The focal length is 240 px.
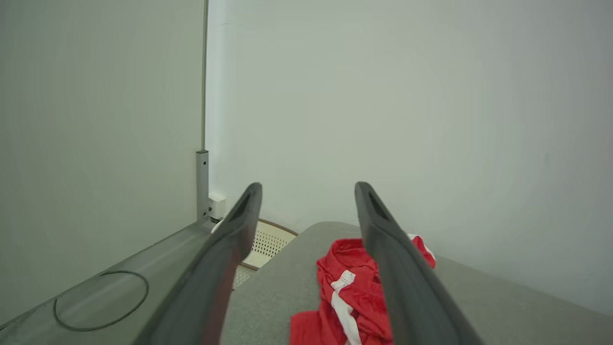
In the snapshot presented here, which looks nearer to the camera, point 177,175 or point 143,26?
point 143,26

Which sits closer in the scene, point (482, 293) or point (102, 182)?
point (482, 293)

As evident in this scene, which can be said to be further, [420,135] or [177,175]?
[177,175]

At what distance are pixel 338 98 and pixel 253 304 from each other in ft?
1.733

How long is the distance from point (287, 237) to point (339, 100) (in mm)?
460

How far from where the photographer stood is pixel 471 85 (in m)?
0.508

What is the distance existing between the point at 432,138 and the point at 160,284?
0.863 m

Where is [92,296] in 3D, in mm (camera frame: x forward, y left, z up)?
(594, 570, -355)

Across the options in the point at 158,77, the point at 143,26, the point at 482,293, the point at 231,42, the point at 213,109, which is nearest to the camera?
the point at 482,293

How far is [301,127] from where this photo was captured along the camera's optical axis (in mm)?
709

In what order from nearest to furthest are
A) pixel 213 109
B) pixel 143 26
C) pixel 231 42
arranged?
pixel 143 26 < pixel 231 42 < pixel 213 109

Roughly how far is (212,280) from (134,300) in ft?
2.548

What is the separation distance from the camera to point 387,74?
1.906 ft

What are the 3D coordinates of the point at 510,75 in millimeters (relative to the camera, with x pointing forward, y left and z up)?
(473, -445, 194)

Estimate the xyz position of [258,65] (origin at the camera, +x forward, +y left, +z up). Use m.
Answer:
(0.737, 0.142, 0.321)

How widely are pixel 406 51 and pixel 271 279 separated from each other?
0.580 m

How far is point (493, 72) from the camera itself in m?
0.487

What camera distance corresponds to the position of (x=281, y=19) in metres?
0.677

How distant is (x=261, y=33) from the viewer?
71.4 cm

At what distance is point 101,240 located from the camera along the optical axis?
603 millimetres

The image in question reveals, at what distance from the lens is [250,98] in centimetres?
77.2

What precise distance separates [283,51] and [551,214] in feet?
2.572

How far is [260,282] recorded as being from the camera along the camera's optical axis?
351mm
